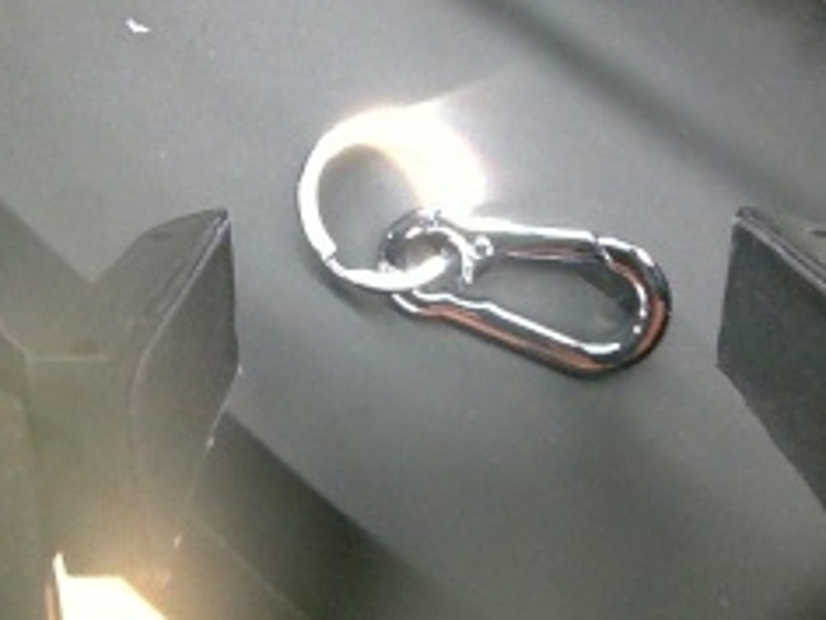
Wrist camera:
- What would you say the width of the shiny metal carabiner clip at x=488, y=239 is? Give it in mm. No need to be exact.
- About 22 mm, judging by the image.
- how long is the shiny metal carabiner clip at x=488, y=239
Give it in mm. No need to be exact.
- I'd put the shiny metal carabiner clip at x=488, y=239 at 51 mm.
